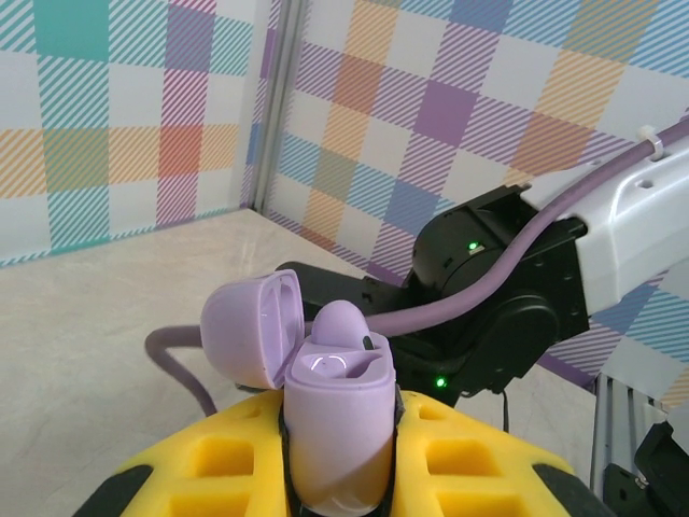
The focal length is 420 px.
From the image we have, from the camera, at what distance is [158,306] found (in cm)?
54.8

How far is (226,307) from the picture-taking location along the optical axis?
78mm

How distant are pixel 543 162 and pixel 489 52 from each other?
189 millimetres

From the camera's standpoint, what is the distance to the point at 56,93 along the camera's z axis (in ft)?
1.74

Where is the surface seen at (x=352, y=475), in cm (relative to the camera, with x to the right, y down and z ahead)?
(0.2, 3.6, 6.9)

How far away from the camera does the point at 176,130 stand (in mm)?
707

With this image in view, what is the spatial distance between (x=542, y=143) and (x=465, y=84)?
15.4 centimetres

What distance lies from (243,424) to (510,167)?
2.274 feet

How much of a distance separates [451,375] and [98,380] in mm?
377

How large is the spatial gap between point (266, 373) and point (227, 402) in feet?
1.31

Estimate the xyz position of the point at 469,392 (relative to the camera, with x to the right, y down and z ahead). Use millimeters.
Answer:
(64, 64, 205)

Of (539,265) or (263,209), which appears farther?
(263,209)

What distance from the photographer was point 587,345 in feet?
2.23

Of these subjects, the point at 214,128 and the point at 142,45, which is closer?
the point at 142,45

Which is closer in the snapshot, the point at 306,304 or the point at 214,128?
the point at 306,304

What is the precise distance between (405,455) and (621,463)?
599 millimetres

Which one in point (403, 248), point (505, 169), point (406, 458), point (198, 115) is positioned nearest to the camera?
point (406, 458)

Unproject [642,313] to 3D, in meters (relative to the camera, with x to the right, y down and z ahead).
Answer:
(0.457, 0.081, 0.629)

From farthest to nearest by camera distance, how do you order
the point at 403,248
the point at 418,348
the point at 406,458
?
1. the point at 403,248
2. the point at 418,348
3. the point at 406,458

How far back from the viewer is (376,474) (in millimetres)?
71

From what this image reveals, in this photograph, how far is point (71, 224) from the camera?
61.9 cm

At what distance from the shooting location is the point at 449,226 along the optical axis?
0.22m

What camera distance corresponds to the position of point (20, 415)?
14.61 inches
